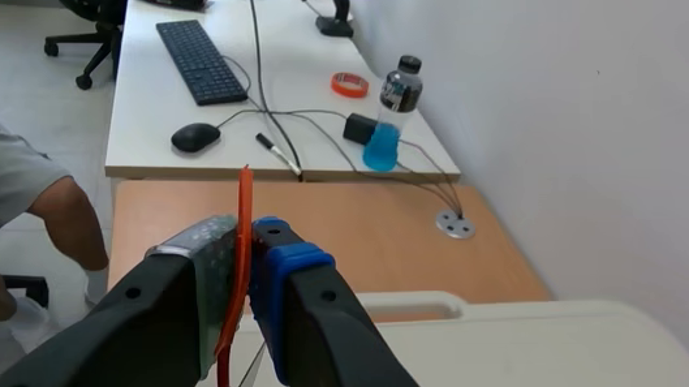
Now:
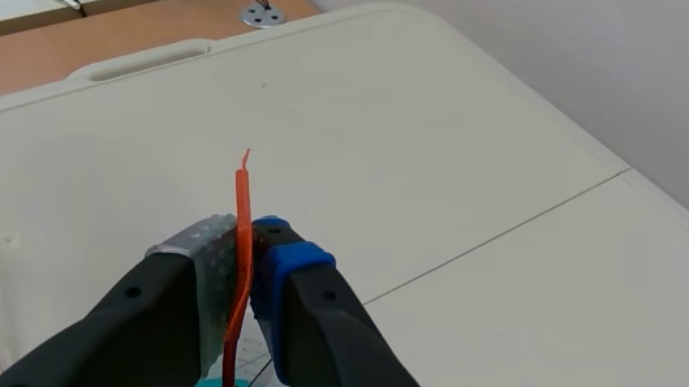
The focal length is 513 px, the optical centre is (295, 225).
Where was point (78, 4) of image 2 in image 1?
[300, 170]
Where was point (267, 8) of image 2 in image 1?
[460, 218]
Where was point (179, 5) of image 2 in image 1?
[382, 193]
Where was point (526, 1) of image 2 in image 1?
out of view
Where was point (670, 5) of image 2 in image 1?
out of view
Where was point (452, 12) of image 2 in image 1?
[658, 299]
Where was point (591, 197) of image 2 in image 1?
out of view
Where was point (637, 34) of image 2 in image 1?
out of view
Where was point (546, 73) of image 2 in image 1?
out of view
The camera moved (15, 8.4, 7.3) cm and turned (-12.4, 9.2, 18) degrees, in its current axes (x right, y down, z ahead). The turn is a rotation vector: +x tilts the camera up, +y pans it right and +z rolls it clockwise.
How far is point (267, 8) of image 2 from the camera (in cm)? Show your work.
Same point in image 1: (460, 218)
Lens distortion: small
Without the rotation = (460, 218) rotated by (12.4, -9.2, -18) degrees = (351, 70)
Disparity in x = 351 - 267 = 84 px
Pixels from centre = 351 - 295 = 56 px
Depth = (focal length * move right - pixels from centre * move ahead) / disparity = (513 * 15 - 56 * 7.3) / 84 = (7695 - 408.8) / 84 = 7286.2 / 84 = 86.7 cm
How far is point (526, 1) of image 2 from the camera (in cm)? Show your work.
Same point in image 1: out of view, so can't triangulate
Depth: about 55.1 cm
